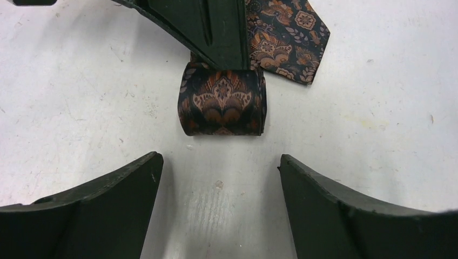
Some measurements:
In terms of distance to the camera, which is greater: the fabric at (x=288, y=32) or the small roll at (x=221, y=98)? fabric
